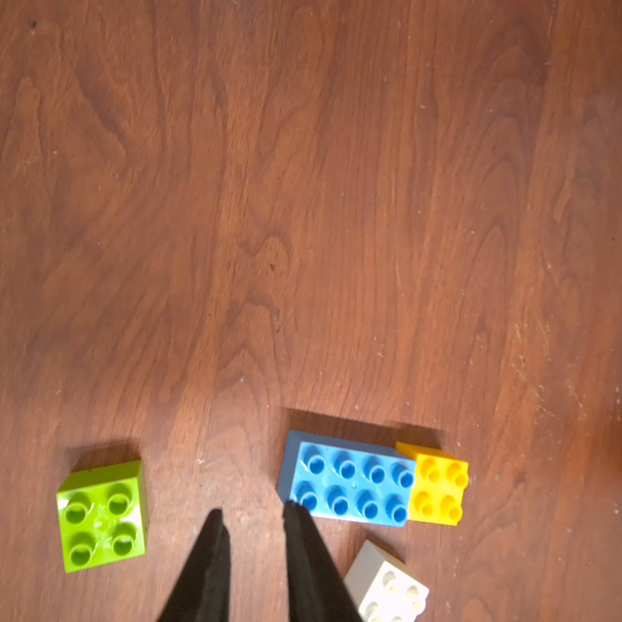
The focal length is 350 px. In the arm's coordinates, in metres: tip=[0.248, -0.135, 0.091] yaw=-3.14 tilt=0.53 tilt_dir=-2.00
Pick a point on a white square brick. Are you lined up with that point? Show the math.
White square brick: pixel (385, 587)
Where the gripper would land: (226, 425)
Offset right in the picture: about 0.075 m
Offset up in the picture: about -0.074 m
Picture right, in the arm's axes = (cos(yaw), sin(yaw)) = (cos(-3.14), sin(-3.14)) = (-1.000, -0.002)
Picture up, in the arm's axes = (-sin(yaw), cos(yaw)) = (0.002, -1.000)
Move = offset right * picture right + offset up * picture up = 0.075 * (-1.000, -0.002) + (-0.074) * (0.002, -1.000) = (-0.075, 0.074) m
Goal = tip + move = (0.248, -0.135) + (-0.075, 0.074) = (0.173, -0.061) m
Distance to move = sqrt((-0.075)^2 + 0.074^2) = 0.105 m
Lined up (within 0.02 m)? 0.105 >= 0.02, so no
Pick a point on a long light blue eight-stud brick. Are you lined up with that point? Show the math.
Long light blue eight-stud brick: pixel (350, 483)
Where the gripper would land: (226, 425)
Offset right in the picture: about 0.056 m
Offset up in the picture: about -0.025 m
Picture right, in the arm's axes = (cos(yaw), sin(yaw)) = (cos(-3.14), sin(-3.14)) = (-1.000, -0.002)
Picture up, in the arm's axes = (-sin(yaw), cos(yaw)) = (0.002, -1.000)
Move = offset right * picture right + offset up * picture up = 0.056 * (-1.000, -0.002) + (-0.025) * (0.002, -1.000) = (-0.056, 0.025) m
Goal = tip + move = (0.248, -0.135) + (-0.056, 0.025) = (0.192, -0.110) m
Distance to move = sqrt((-0.056)^2 + 0.025^2) = 0.061 m
Lined up (within 0.02 m)? 0.061 >= 0.02, so no
